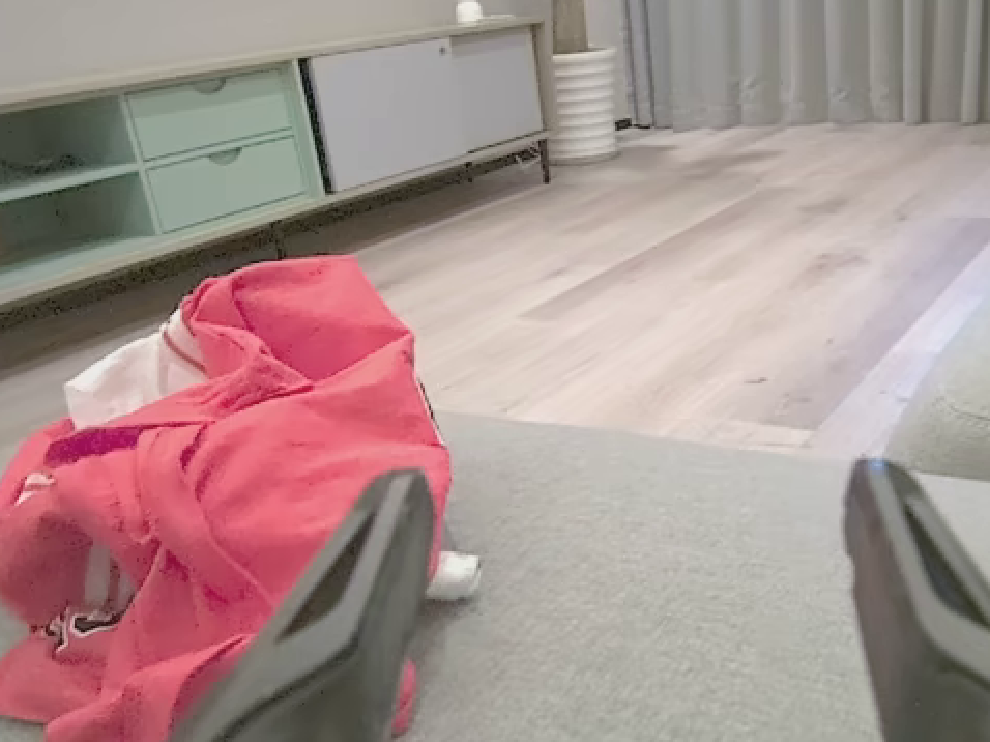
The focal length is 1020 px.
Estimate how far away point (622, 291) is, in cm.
204.7
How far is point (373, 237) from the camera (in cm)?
271.1
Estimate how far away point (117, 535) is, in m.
0.33
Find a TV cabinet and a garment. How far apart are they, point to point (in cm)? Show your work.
TV cabinet: at (125, 166), depth ≈ 203.5 cm
Garment: at (210, 500), depth ≈ 33.1 cm
Offset across the image ≈ 101.6 cm
Depth offset = 203.5 - 33.1 = 170.4 cm
Total distance = sqrt(offset across the image^2 + depth offset^2) = sqrt(101.6^2 + 170.4^2) = 198.4 cm
